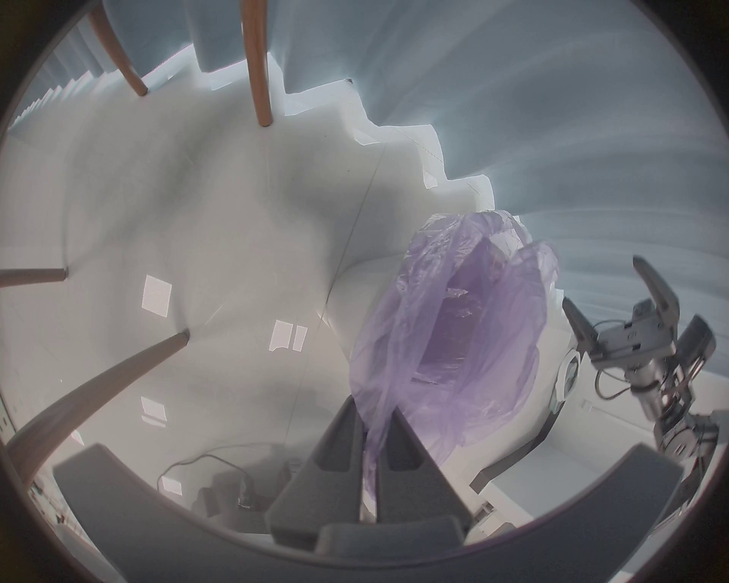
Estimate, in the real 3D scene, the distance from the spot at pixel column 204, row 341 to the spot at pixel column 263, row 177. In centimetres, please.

31.3

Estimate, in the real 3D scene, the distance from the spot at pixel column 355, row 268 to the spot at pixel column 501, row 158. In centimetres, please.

33.9

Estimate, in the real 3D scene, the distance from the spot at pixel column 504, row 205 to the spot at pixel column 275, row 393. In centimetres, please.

71.3

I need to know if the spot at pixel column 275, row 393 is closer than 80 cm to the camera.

Yep

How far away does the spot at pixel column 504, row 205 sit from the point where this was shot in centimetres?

43.5

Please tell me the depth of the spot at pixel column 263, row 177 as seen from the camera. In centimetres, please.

29.1

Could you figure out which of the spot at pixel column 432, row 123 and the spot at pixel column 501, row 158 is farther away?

spot at pixel column 432, row 123

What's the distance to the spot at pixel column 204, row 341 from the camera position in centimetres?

29.2

